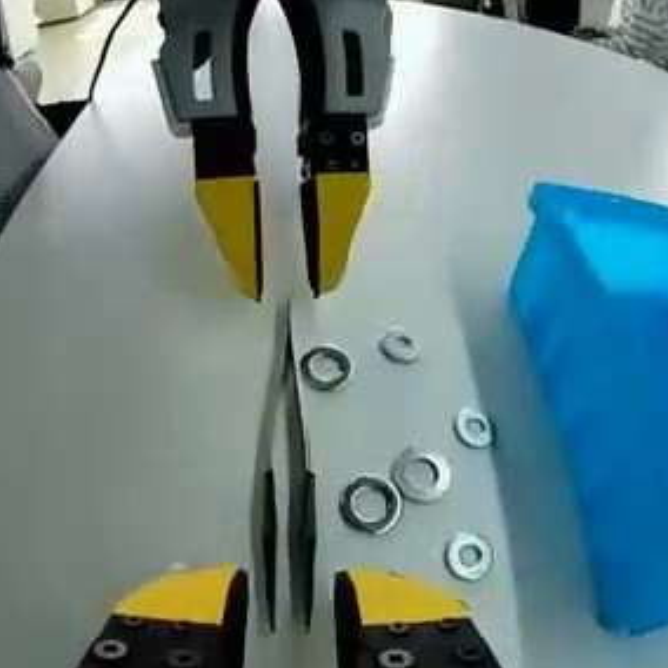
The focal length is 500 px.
The segment joining the washer at (368, 506) and the tweezers at (299, 481) has a length of 2.3 cm.
The span of the washer at (368, 506) from edge to edge is 2.0 cm.
The scene depth at the washer at (368, 506) is 14.7 cm.
In camera coordinates, the tweezers at (299, 481) have a depth of 15.1 cm.
